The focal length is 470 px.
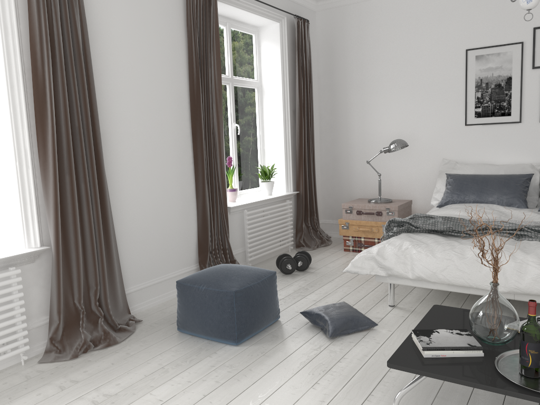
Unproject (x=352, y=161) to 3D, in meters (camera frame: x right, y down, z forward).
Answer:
(1.04, -0.52, 5.92)

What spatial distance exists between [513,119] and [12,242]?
4720mm

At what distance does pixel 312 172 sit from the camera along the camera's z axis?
5741mm

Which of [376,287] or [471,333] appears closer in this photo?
[471,333]

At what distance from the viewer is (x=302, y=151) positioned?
5.53m

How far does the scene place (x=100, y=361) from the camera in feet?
9.31

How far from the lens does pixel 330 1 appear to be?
5.78 m

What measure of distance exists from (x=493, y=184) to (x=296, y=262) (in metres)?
2.06

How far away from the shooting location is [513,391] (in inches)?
68.7

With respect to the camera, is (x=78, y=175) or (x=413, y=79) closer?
(x=78, y=175)

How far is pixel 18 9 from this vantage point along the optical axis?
9.23 feet

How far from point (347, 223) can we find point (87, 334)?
3124 millimetres

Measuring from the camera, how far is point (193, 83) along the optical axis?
4022 millimetres

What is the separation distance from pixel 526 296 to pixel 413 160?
276cm

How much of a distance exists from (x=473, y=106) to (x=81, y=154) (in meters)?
4.05

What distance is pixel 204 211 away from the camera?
417 centimetres

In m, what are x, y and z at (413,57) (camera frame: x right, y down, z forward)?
(1.64, -1.66, 5.34)

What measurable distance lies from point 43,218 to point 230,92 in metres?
2.66

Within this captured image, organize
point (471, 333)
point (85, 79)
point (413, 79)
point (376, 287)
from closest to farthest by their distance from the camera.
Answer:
point (471, 333) → point (85, 79) → point (376, 287) → point (413, 79)

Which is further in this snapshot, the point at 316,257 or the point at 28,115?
the point at 316,257

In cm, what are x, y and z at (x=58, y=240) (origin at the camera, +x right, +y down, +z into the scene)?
(-131, 24, 291)

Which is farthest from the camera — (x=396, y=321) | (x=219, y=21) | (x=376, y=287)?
(x=219, y=21)

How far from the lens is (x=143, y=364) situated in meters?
2.77
